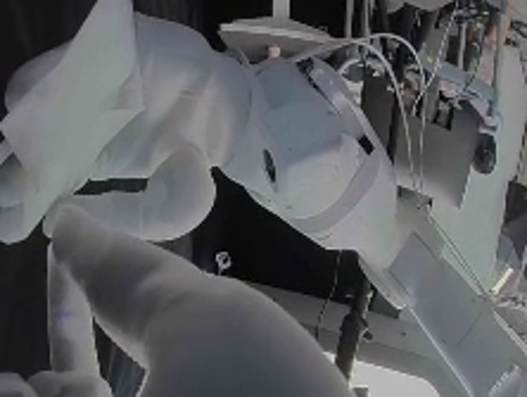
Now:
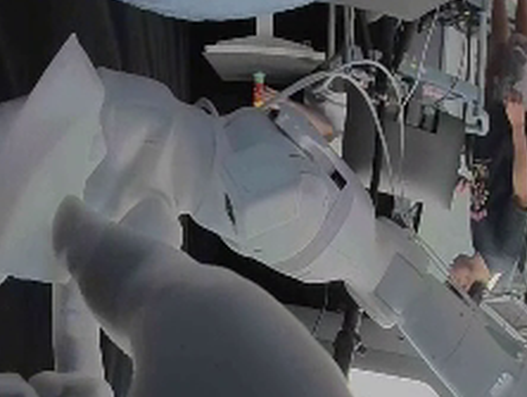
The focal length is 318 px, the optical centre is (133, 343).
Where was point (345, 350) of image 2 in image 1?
[352, 334]
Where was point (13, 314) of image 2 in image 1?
[19, 279]
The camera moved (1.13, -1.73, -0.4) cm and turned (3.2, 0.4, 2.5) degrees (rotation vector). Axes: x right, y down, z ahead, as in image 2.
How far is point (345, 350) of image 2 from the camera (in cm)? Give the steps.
In image 1: (352, 334)
Lens distortion: too large to triangulate
Estimated depth ~ 64.7 cm
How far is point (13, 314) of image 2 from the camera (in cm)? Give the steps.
In image 1: (19, 279)
Lens distortion: too large to triangulate
Estimated depth ~ 83.2 cm
